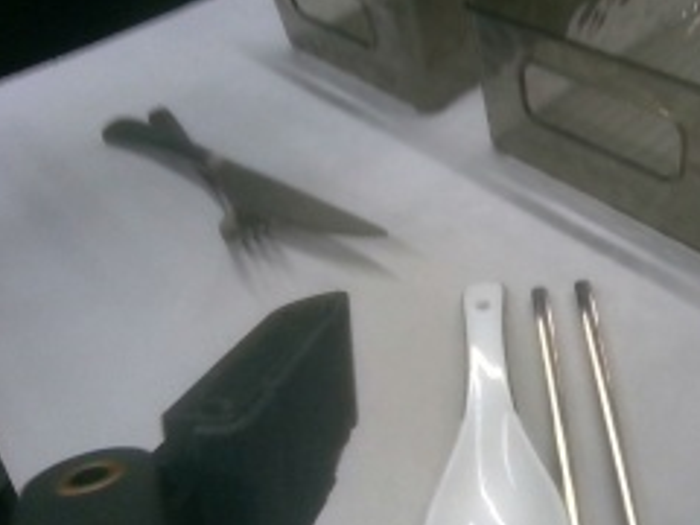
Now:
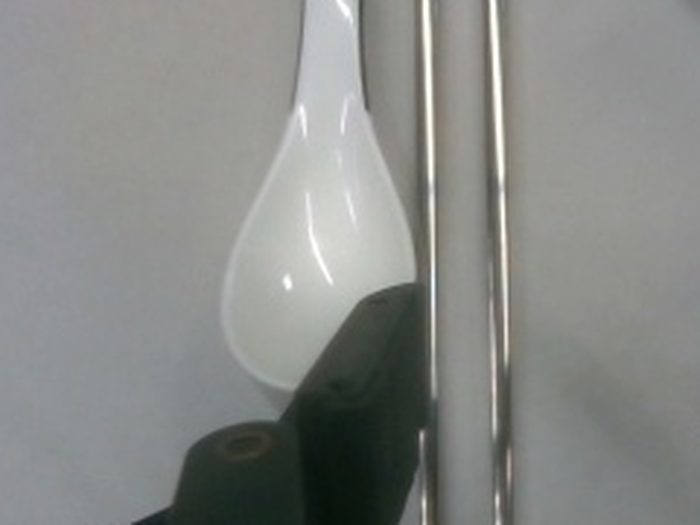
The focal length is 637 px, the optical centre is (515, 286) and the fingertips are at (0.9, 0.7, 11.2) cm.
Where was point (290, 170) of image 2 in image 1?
[464, 457]
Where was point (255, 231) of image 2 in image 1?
[441, 499]
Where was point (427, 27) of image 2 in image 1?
[551, 382]
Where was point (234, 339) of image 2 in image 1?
out of view
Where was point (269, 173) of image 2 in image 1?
[449, 460]
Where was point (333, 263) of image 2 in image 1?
[504, 514]
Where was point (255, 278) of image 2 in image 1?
out of view
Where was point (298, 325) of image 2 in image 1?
out of view
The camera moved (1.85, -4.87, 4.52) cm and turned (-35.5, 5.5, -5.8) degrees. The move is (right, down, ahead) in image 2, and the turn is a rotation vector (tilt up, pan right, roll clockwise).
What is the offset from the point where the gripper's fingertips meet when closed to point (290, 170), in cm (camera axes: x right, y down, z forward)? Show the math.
Same point in image 1: (464, 457)
Lens distortion: small
Corrected for the turn = (464, 457) rotated by (35.5, -5.5, 5.8) degrees = (400, 38)
Disparity in y = 38 - 170 = -132 px
Pixels from centre = 38 - 286 = -248 px
Depth = (focal length · move down - pixels from centre · move ahead) / disparity = (637 · (-4.87) - (-248) · 4.52) / (-132) = (-3102.19 - (-1120.96)) / (-132) = -1981.23 / (-132) = 15.0 cm
Right of the camera = (x - centre x) · depth / focal length = (290 - 515) · 15.0 / 637 = -5.3 cm
Down from the camera = (y - centre y) · depth / focal length = (170 - 286) · 15.0 / 637 = -2.7 cm
From the fingertips = (right, down, depth) - fingertips = (-5.3, -2.7, 15.0) - (0.9, 0.7, 11.2) = (-6.2, -3.4, 3.8) cm
Between the fingers? no
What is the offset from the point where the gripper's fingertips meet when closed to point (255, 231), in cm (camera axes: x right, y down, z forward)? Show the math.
Same point in image 1: (441, 499)
Lens distortion: small
Corrected for the turn = (441, 499) rotated by (35.5, -5.5, 5.8) degrees = (376, 79)
Disparity in y = 79 - 231 = -152 px
Pixels from centre = 79 - 286 = -207 px
Depth = (focal length · move down - pixels from centre · move ahead) / disparity = (637 · (-4.87) - (-207) · 4.52) / (-152) = (-3102.19 - (-935.64)) / (-152) = -2166.55 / (-152) = 14.3 cm
Right of the camera = (x - centre x) · depth / focal length = (255 - 515) · 14.3 / 637 = -5.8 cm
Down from the camera = (y - centre y) · depth / focal length = (231 - 286) · 14.3 / 637 = -1.2 cm
From the fingertips = (right, down, depth) - fingertips = (-5.8, -1.2, 14.3) - (0.9, 0.7, 11.2) = (-6.7, -1.9, 3.1) cm
Between the fingers? no
